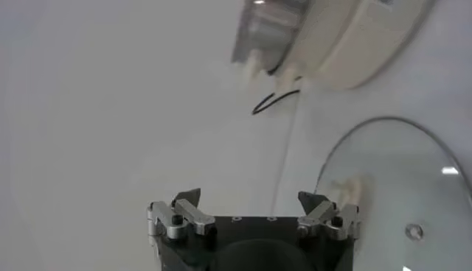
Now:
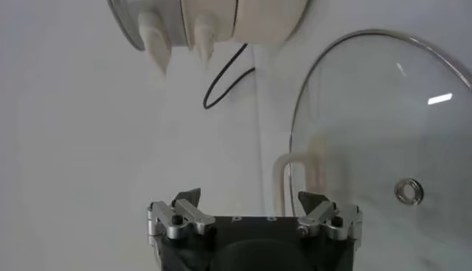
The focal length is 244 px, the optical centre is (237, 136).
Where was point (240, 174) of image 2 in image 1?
[261, 177]
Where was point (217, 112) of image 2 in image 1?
[258, 119]
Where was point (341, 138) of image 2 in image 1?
[372, 182]
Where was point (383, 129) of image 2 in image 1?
[408, 189]
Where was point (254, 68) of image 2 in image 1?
[299, 91]
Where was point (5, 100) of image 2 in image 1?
[88, 59]
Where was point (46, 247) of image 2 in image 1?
[90, 190]
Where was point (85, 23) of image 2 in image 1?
[169, 12]
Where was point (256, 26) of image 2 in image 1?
[329, 77]
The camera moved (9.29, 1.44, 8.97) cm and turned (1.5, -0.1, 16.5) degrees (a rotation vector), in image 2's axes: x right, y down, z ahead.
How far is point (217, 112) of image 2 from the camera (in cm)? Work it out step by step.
Match in image 1: (258, 119)
Lens distortion: small
Without the rotation = (258, 119) rotated by (-1.5, 0.1, -16.5) degrees = (254, 120)
Disparity in x = 254 - 217 = 37 px
Pixels from centre = 254 - 237 = 17 px
Depth = (focal length * move right - pixels from centre * move ahead) / disparity = (244 * 9.29 - 17 * 8.97) / 37 = (2266.76 - 152.49) / 37 = 2114.27 / 37 = 57.1 cm
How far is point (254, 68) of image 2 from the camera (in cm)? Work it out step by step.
Match in image 1: (299, 91)
Lens distortion: small
Without the rotation = (299, 91) rotated by (-1.5, 0.1, -16.5) degrees = (285, 82)
Disparity in x = 285 - 254 = 31 px
Pixels from centre = 285 - 237 = 48 px
Depth = (focal length * move right - pixels from centre * move ahead) / disparity = (244 * 9.29 - 48 * 8.97) / 31 = (2266.76 - 430.56) / 31 = 1836.2 / 31 = 59.2 cm
